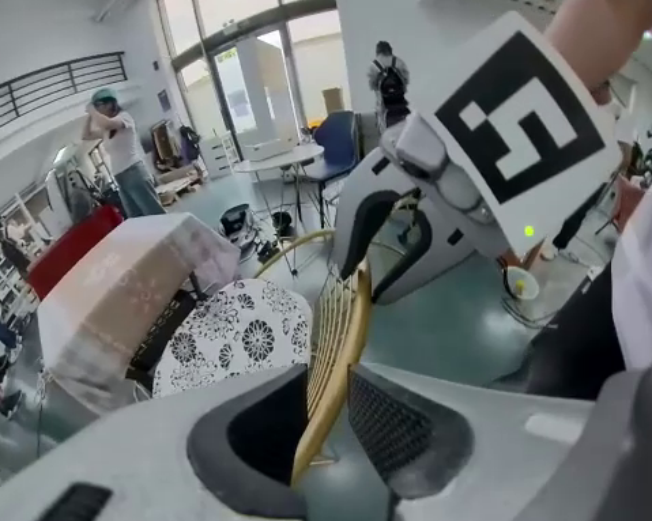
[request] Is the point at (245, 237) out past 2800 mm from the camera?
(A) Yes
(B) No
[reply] B
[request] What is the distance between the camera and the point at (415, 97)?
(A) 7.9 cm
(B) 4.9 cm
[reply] A
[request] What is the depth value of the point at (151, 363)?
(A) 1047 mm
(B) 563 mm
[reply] B
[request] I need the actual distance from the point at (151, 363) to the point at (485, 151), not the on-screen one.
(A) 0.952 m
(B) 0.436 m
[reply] A
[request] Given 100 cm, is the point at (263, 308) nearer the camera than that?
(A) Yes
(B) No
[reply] A
